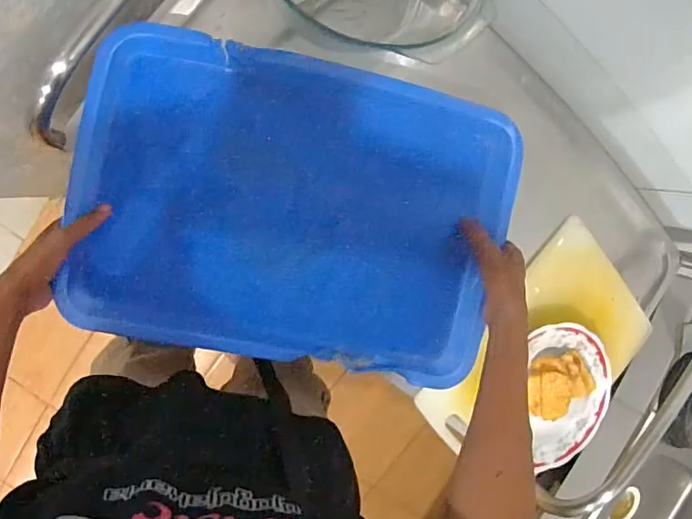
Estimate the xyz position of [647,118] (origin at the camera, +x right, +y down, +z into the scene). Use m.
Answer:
(0.421, -0.207, 0.684)

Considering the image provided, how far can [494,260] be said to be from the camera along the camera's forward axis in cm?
56.0

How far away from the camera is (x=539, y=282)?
70.8cm

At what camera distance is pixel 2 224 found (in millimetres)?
1137

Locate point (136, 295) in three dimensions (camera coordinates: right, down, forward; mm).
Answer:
(-217, 34, 554)

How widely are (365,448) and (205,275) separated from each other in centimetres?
93.0

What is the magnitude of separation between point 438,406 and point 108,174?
475 mm

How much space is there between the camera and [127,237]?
543 mm

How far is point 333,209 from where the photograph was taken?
0.599 m

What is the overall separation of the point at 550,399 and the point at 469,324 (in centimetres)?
16.9

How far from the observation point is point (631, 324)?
2.439 feet

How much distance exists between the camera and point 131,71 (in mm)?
514

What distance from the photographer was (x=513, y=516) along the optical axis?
1.260 ft

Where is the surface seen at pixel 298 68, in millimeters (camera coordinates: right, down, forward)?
(-45, -203, 567)

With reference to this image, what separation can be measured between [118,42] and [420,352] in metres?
0.473

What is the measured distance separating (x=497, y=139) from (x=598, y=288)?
0.268 meters

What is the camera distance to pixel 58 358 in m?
1.207
